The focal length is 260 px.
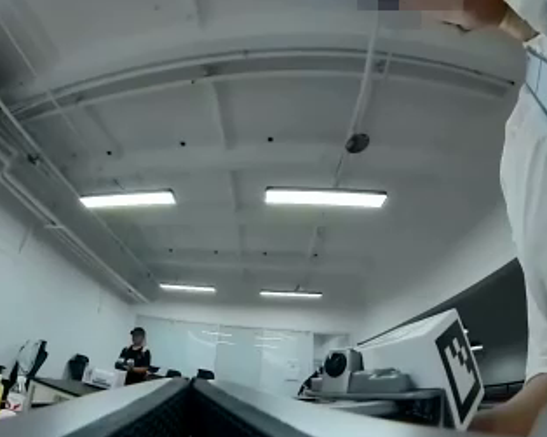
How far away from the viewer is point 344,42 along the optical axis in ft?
6.750

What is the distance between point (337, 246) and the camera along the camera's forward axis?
5.190 meters

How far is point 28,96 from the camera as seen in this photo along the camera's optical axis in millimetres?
1882

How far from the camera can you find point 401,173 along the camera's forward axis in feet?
11.485

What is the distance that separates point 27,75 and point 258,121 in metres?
2.436

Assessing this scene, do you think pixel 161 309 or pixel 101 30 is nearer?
pixel 101 30

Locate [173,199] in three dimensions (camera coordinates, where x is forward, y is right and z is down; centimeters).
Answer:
(255.9, -100.5, -21.6)

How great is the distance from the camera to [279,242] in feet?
16.772

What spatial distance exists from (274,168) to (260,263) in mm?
2645

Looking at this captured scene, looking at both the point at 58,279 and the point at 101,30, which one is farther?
the point at 58,279

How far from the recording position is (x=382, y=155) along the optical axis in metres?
3.276

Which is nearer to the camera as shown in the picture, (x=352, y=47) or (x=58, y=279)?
(x=352, y=47)

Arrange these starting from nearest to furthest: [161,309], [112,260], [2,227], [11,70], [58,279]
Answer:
[11,70]
[2,227]
[58,279]
[112,260]
[161,309]

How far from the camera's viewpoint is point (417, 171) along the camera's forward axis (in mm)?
3485

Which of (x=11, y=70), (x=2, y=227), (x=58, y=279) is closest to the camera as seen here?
(x=11, y=70)

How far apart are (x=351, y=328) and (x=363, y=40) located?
539.0 cm

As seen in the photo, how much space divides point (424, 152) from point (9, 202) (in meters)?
5.344

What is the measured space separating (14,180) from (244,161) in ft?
8.985

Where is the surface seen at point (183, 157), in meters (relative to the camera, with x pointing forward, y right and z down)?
(3.127, -1.075, -0.784)

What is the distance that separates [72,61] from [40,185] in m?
1.980

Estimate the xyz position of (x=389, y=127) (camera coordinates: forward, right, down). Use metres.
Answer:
(2.937, 1.291, -0.992)

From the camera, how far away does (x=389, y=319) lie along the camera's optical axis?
4.838 m

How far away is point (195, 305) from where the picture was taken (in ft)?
18.309
